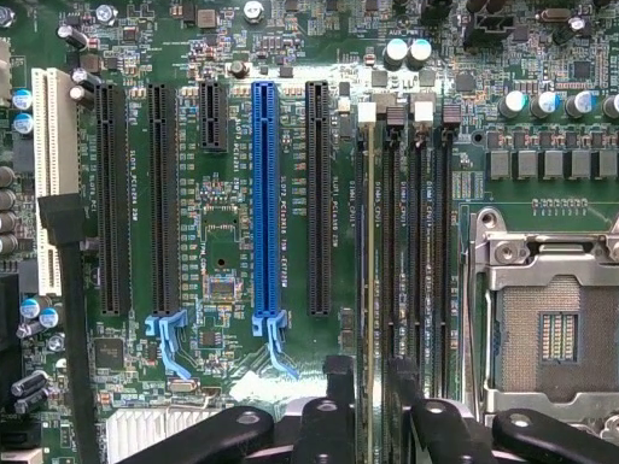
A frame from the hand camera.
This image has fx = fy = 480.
What's the length of the vector from the surface at 352,100 to the surface at 155,5, in cm? Round it. 9cm
Judging from the image, how far is the surface at 54,180 from the surface at 39,101, in cm? Round it. 3cm
Based on this photo, what's the distance between the surface at 358,268 and the surface at 559,245, in cm? Round it. 8cm
The surface at 559,245 is how far from the camera, in cm? Round it. 18cm
Is the surface at 39,101 at less than 11cm from the camera? Reply YES or NO. NO
Say the depth of the surface at 54,180. Use cm. Round it. 18cm
